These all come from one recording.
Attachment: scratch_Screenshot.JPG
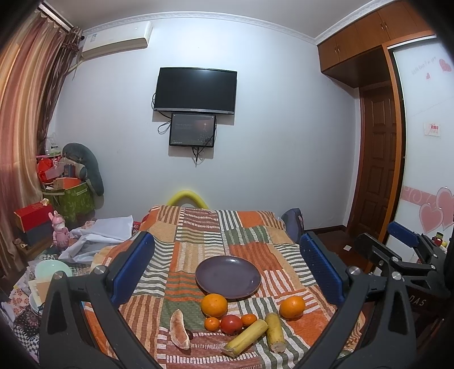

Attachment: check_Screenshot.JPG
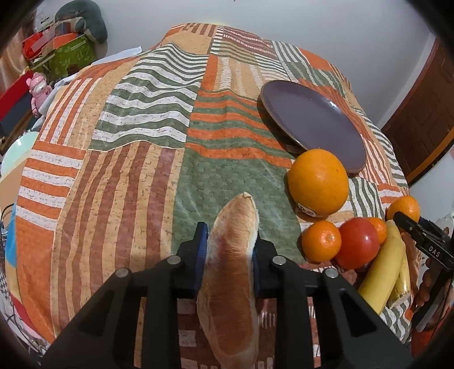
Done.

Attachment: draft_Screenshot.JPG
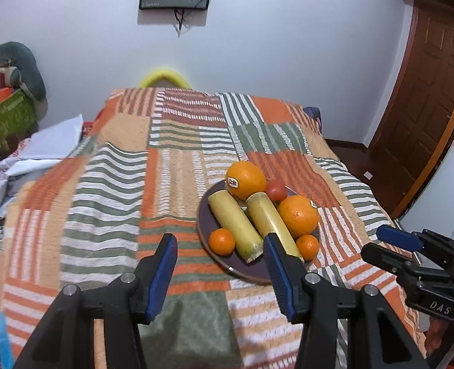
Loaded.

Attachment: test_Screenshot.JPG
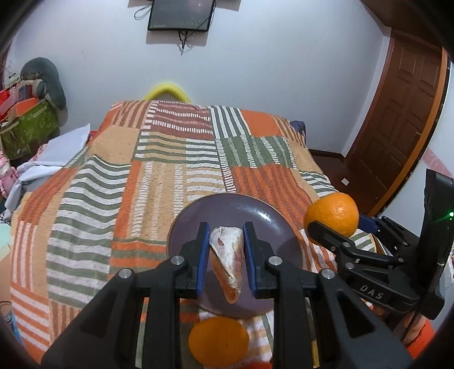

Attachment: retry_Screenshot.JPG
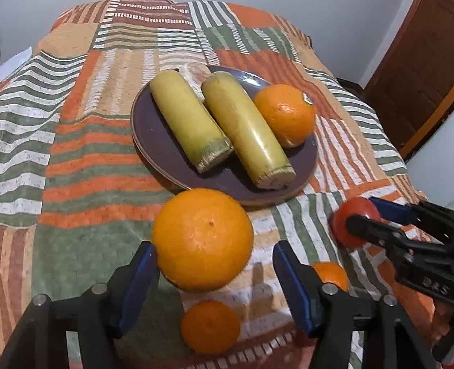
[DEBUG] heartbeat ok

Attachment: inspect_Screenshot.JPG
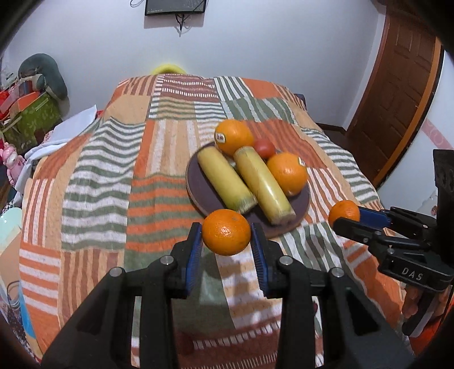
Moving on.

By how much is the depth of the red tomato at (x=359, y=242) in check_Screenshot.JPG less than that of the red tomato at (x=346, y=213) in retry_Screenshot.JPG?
6.6 cm
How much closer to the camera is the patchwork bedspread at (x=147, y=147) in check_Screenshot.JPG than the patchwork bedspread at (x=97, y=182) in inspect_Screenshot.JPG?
7.3 cm
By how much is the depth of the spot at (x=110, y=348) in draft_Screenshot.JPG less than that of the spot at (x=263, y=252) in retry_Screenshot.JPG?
11.9 cm
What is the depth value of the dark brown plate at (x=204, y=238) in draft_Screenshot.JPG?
26.5 cm
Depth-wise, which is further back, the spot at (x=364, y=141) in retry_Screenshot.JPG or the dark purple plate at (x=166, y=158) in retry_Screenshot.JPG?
the spot at (x=364, y=141) in retry_Screenshot.JPG
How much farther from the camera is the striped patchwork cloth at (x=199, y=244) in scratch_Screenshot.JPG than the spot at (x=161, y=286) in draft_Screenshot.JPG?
58.4 cm
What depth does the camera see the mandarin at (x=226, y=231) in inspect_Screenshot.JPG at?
10.4 cm
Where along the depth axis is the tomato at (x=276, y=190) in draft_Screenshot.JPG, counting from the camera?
31.8 cm
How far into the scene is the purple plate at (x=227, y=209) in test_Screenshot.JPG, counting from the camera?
27.6 cm
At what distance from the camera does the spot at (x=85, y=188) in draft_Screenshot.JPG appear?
27.0 cm
